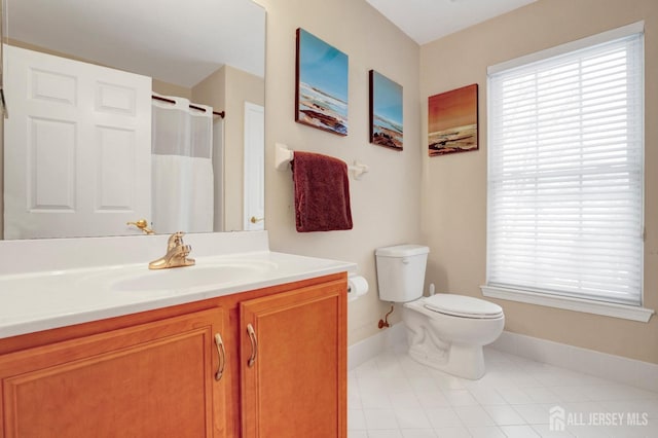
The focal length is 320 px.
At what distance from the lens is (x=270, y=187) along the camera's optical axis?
5.15ft

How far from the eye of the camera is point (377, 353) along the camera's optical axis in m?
2.20

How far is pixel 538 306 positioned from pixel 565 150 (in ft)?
3.34

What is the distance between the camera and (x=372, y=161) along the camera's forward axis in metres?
2.16

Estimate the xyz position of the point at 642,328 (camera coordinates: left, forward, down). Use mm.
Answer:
(-1736, 1783, 607)

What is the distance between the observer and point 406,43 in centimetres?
248

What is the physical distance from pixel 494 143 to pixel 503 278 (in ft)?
3.15

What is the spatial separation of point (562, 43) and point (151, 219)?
98.9 inches

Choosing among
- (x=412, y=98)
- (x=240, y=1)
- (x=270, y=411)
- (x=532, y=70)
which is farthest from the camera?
(x=412, y=98)

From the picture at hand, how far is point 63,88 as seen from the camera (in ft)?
3.33

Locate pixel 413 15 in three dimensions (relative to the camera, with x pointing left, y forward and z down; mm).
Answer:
(-592, 2244, -1417)

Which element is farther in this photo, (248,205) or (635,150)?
(635,150)

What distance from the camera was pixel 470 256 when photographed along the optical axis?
2.38 m

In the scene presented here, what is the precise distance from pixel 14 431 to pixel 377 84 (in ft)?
7.27

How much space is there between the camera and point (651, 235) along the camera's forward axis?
1736 millimetres

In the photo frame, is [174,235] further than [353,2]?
No

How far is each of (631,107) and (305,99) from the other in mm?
1826

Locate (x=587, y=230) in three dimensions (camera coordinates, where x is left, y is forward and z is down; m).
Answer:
(-1.55, 1.93, 0.07)

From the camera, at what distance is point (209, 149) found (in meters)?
1.37

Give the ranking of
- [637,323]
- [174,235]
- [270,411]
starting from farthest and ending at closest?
[637,323] > [174,235] > [270,411]

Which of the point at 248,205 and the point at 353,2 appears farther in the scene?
the point at 353,2

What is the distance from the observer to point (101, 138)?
3.52ft

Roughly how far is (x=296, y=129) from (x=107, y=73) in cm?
83
